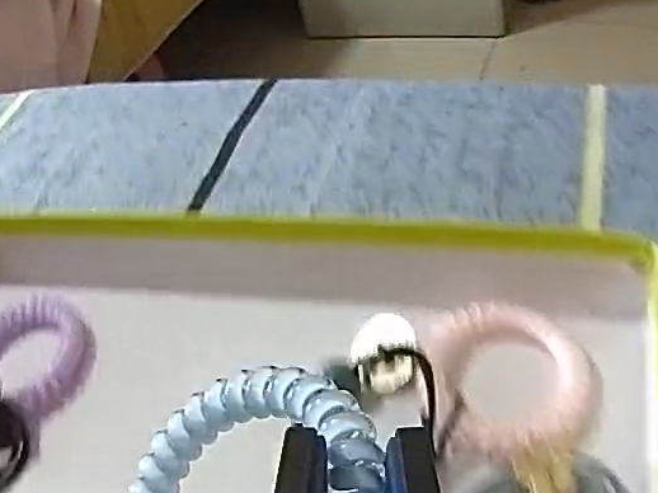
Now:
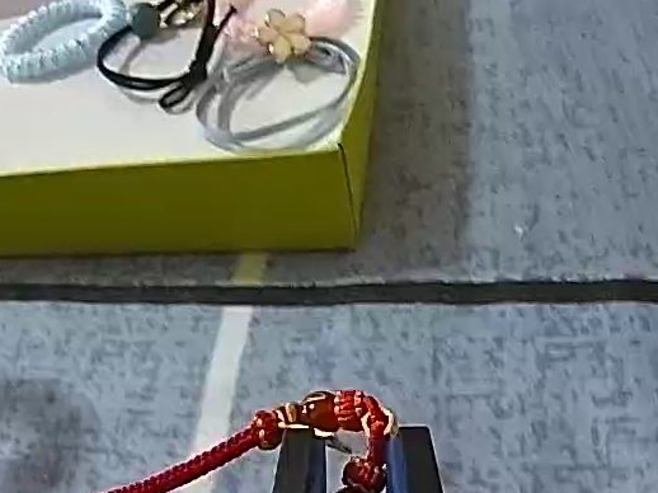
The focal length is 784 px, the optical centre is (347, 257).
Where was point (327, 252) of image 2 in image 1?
out of view
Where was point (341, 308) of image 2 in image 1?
out of view
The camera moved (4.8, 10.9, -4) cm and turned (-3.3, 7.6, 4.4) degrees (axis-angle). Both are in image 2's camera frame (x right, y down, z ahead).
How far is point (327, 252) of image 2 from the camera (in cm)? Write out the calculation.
Match in image 1: out of view, so can't triangulate
Estimated depth: about 19.4 cm
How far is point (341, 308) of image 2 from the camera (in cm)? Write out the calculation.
Match in image 1: out of view, so can't triangulate
Estimated depth: about 18.1 cm
